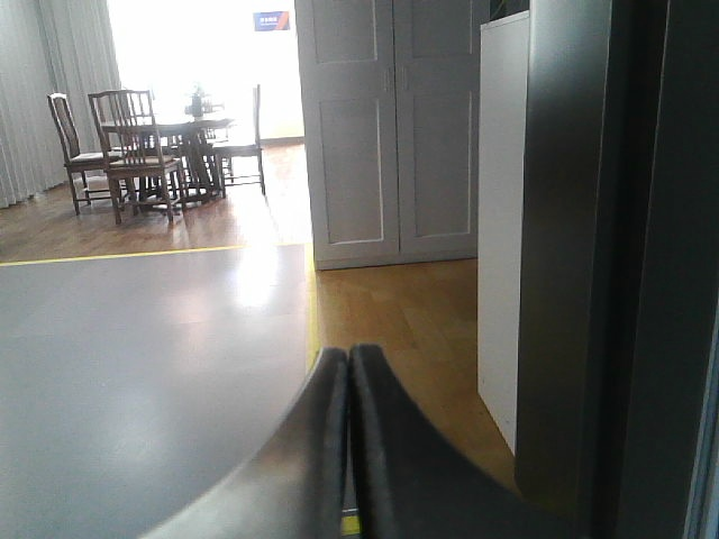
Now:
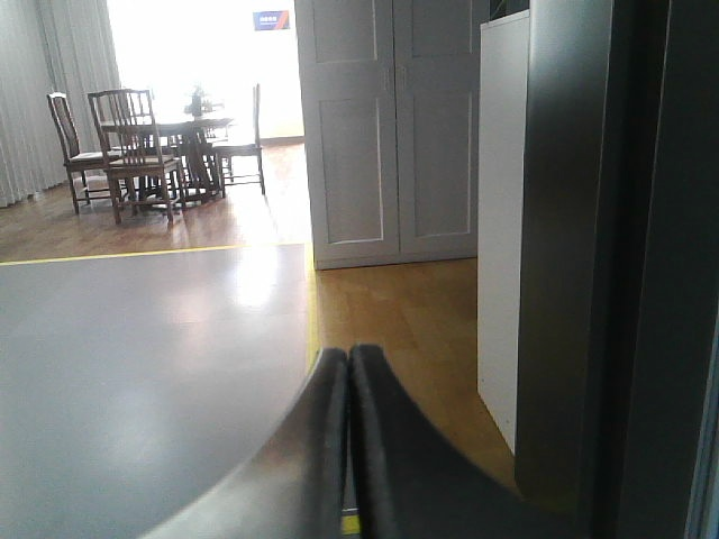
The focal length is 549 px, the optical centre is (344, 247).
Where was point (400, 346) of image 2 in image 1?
[400, 346]
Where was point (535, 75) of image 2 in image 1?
[535, 76]
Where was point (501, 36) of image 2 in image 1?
[501, 37]
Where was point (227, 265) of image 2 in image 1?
[228, 266]
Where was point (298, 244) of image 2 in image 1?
[298, 244]
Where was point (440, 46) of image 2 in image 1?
[441, 47]
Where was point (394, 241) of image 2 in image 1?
[395, 242]
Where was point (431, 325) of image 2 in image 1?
[432, 325]
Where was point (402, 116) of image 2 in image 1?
[402, 116]
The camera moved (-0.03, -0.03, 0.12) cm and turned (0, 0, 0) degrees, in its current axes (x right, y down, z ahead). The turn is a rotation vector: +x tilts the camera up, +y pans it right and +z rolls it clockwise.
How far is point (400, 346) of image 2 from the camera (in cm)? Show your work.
Match in image 1: (400, 346)
Lens distortion: small
With the camera's turn undone = (400, 346) rotated by (0, 0, 0) degrees = (400, 346)
Disparity in x = 400 - 400 = 0 px, too small to triangulate
Depth by eye ≈ 204.1 cm
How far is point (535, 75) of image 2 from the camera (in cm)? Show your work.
Match in image 1: (535, 76)
Lens distortion: small
With the camera's turn undone = (535, 76) rotated by (0, 0, 0) degrees = (535, 76)
Disparity in y = 76 - 75 = 1 px, too small to triangulate
Depth by eye ≈ 91.2 cm
